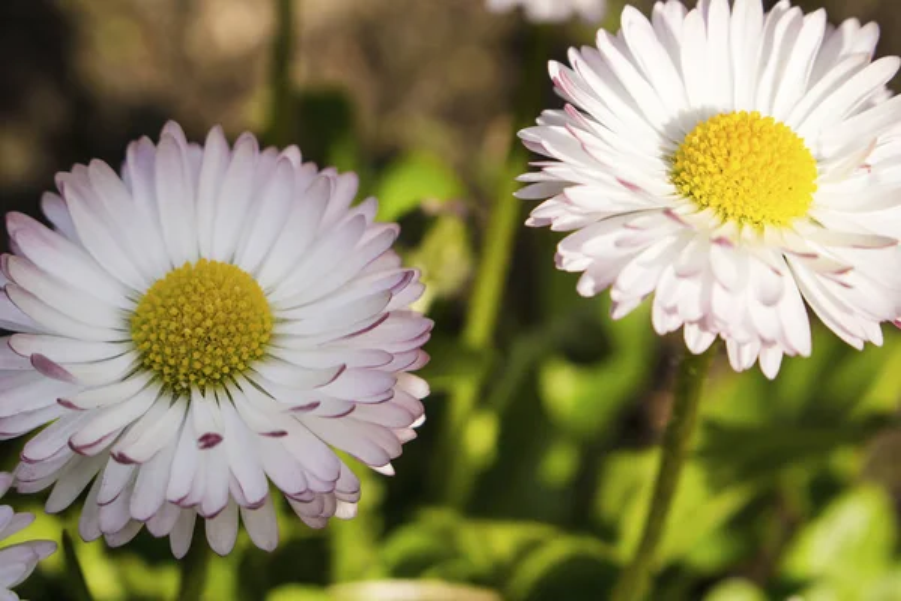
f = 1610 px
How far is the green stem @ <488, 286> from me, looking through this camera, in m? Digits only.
0.155
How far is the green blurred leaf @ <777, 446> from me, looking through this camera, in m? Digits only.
0.150
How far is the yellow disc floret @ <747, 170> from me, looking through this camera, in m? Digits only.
0.118
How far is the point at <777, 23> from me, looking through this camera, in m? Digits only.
0.122
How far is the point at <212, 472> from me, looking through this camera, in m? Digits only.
0.109
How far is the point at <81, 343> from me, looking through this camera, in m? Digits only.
0.116
